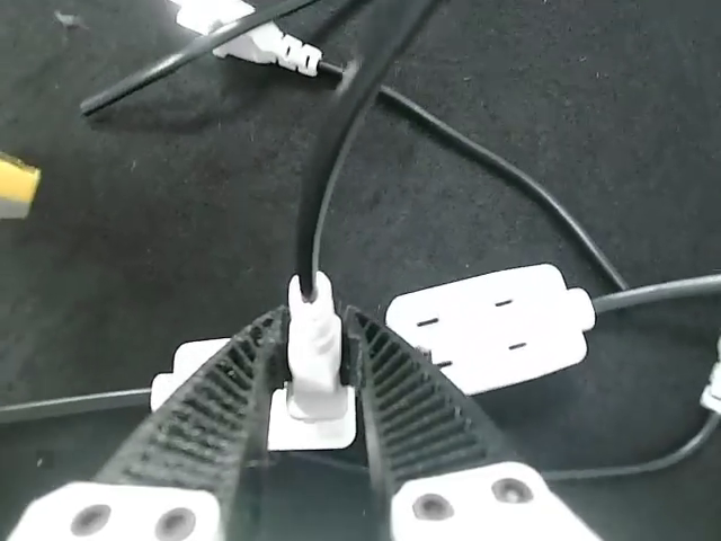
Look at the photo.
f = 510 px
Give the 3D distance separating the surface at <144, 204> and the surface at <371, 201>.
~7 cm

is the surface at <441, 232> further away than 40 cm from cam
Yes or no?
no

Tell me by how much the surface at <220, 26> is farther from the camera than the surface at <496, 457>.
~8 cm

Depth check: is the surface at <371, 201> in front of the surface at <465, 404> from the camera's point of view? Yes or no?
no

What's the depth to the surface at <694, 271>?
~16 cm

i need the depth for the surface at <144, 204>
~17 cm

